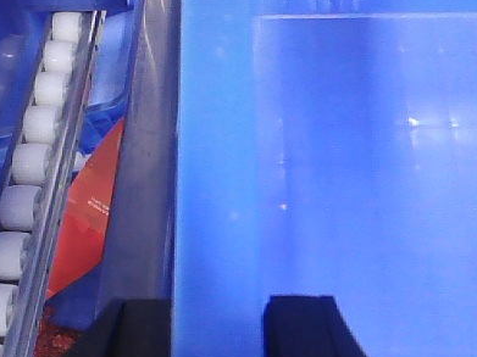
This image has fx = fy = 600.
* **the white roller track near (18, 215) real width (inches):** 0.9
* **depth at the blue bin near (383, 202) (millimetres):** 284
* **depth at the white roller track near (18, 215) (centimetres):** 40.6
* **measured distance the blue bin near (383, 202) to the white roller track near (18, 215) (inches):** 9.6
